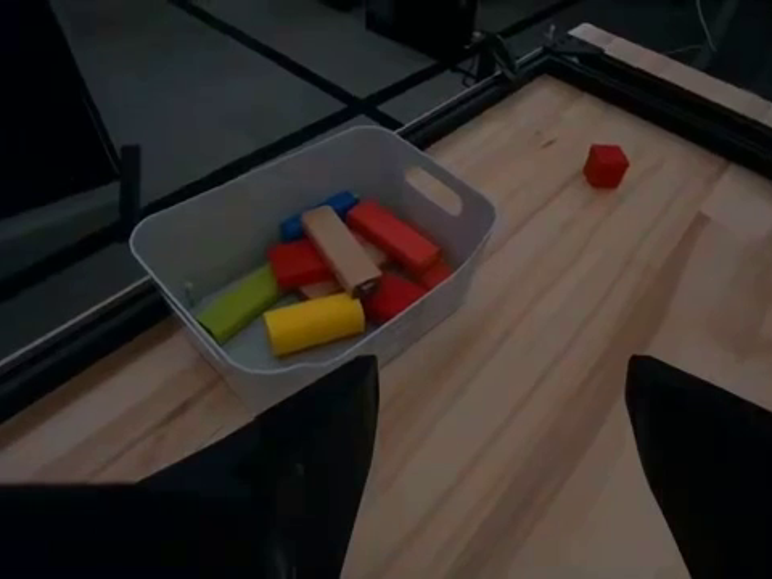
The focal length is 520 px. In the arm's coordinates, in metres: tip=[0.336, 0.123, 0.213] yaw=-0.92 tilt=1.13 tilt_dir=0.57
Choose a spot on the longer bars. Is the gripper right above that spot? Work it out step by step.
Longer bars: pixel (336, 274)
Going straight down, the gripper lands: below the picture
Gap right in the picture: about -0.069 m
Gap up in the picture: about 0.190 m
Picture right, in the arm's axes = (cos(yaw), sin(yaw)) = (cos(-0.92), sin(-0.92)) = (0.606, -0.796)
Picture up, in the arm's axes = (-sin(yaw), cos(yaw)) = (0.796, 0.606)
Move = gap right * picture right + gap up * picture up = -0.069 * (0.606, -0.796) + 0.190 * (0.796, 0.606) = (0.109, 0.170) m
Goal = tip + move = (0.336, 0.123) + (0.109, 0.170) = (0.445, 0.293) m
Distance to move = sqrt(0.109^2 + 0.170^2) = 0.202 m
Lined up (within 0.02 m)? 0.202 >= 0.02, so no
